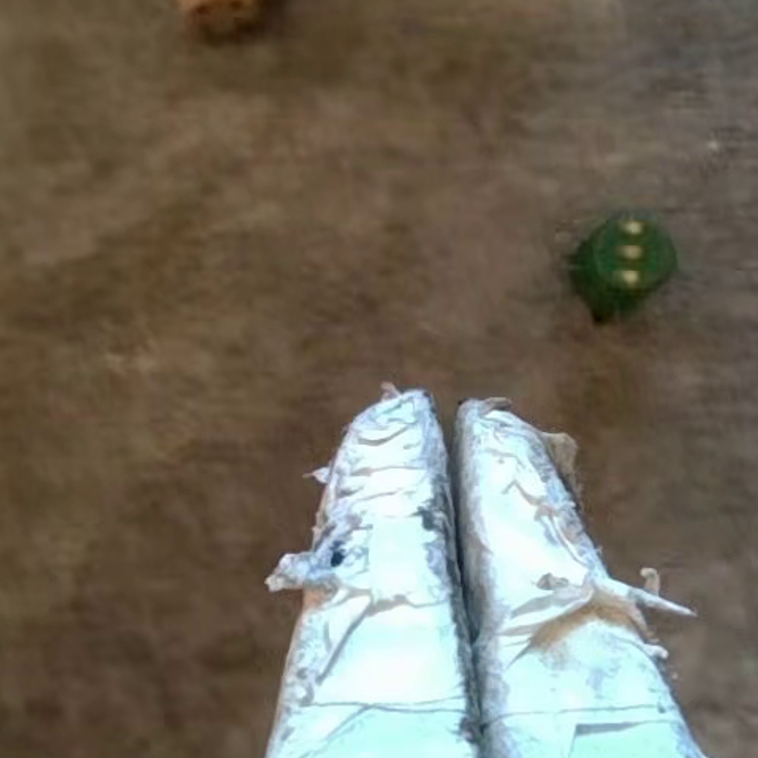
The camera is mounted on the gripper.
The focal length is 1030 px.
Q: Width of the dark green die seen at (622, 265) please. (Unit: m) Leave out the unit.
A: 0.065
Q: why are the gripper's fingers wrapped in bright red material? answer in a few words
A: they're not red, they're whitish
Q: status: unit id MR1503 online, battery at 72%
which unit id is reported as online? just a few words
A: MR1503
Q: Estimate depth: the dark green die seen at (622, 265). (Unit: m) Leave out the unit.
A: 0.611
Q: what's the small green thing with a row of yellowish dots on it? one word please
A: die
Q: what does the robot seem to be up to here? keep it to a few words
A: probably reaching for a small object
